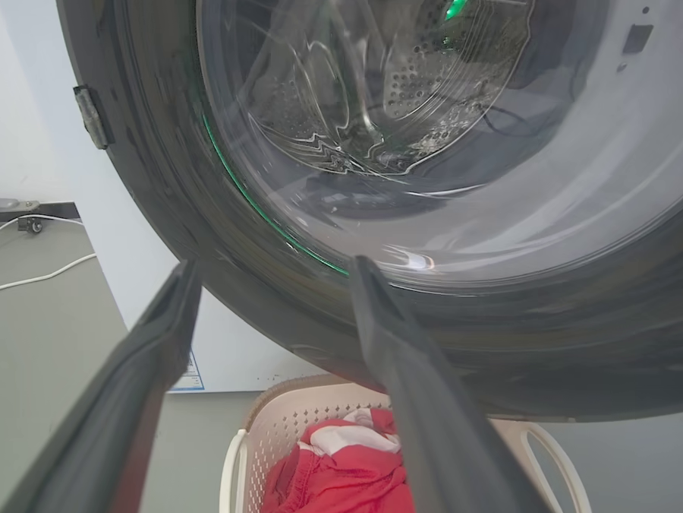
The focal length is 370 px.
Measured from the camera, the farther of the surface at 33,300 and the surface at 5,380 is the surface at 33,300.
The surface at 39,69 has a depth from the camera of 25.3 centimetres.
By my estimate, the surface at 605,88 is 34.6 centimetres from the camera.
